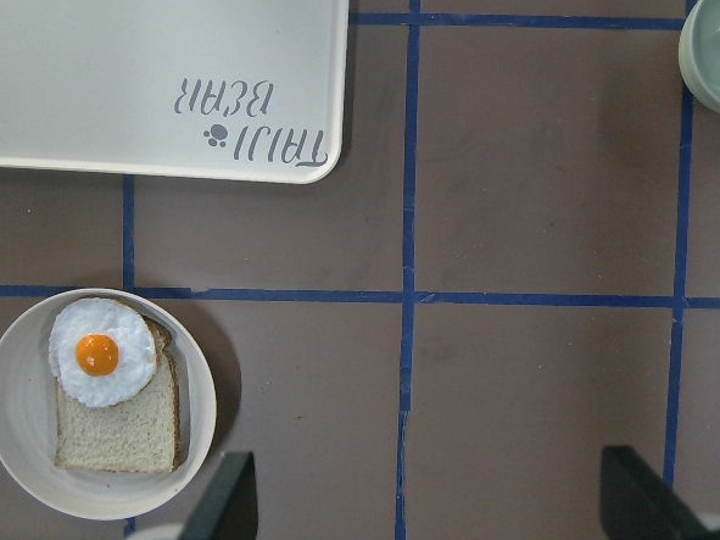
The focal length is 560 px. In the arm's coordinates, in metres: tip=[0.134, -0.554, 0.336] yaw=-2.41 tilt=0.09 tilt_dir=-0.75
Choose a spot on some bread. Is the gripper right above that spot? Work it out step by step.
Bread: at (132, 434)
Going straight down, the gripper lands at: (401, 322)
Gap right in the image: about -0.237 m
Gap up in the image: about -0.091 m
Image right, in the arm's axes = (cos(yaw), sin(yaw)) = (cos(-2.41), sin(-2.41)) = (-0.744, -0.668)
Image up, in the arm's axes = (-sin(yaw), cos(yaw)) = (0.668, -0.744)
Move = gap right * image right + gap up * image up = -0.237 * (-0.744, -0.668) + (-0.091) * (0.668, -0.744) = (0.116, 0.226) m
Target = tip + move = (0.134, -0.554) + (0.116, 0.226) = (0.250, -0.328) m
Distance to move = sqrt(0.116^2 + 0.226^2) = 0.254 m
Lined up (within 0.02 m)? 0.254 >= 0.02, so no
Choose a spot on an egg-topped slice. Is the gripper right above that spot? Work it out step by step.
Egg-topped slice: at (102, 348)
Going straight down, the gripper lands at: (401, 322)
Gap right in the image: about -0.251 m
Gap up in the image: about -0.013 m
Image right, in the arm's axes = (cos(yaw), sin(yaw)) = (cos(-2.41), sin(-2.41)) = (-0.744, -0.668)
Image up, in the arm's axes = (-sin(yaw), cos(yaw)) = (0.668, -0.744)
Move = gap right * image right + gap up * image up = -0.251 * (-0.744, -0.668) + (-0.013) * (0.668, -0.744) = (0.178, 0.177) m
Target = tip + move = (0.134, -0.554) + (0.178, 0.177) = (0.312, -0.377) m
Distance to move = sqrt(0.178^2 + 0.177^2) = 0.251 m
Lined up (within 0.02 m)? 0.251 >= 0.02, so no
